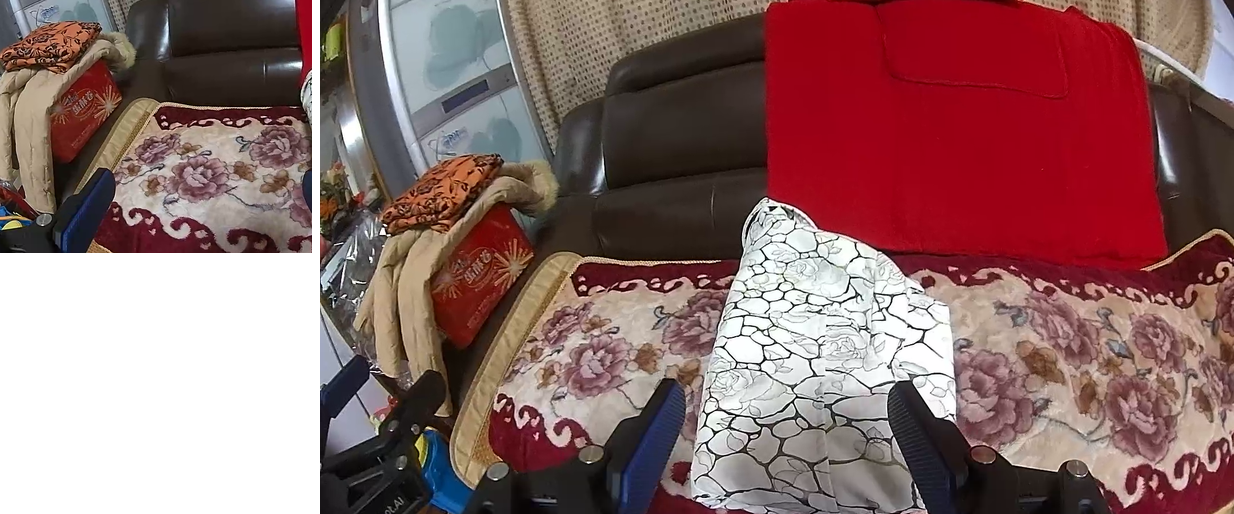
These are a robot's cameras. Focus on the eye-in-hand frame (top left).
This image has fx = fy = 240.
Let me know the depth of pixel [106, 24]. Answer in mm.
1071 millimeters.

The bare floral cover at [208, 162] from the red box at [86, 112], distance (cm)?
35.2 centimeters.

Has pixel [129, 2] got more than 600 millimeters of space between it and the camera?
Yes.

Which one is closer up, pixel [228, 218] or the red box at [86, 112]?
Pixel [228, 218].

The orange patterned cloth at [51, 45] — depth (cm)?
53.3 centimeters.

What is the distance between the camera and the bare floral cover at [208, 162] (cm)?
50.4 centimeters.

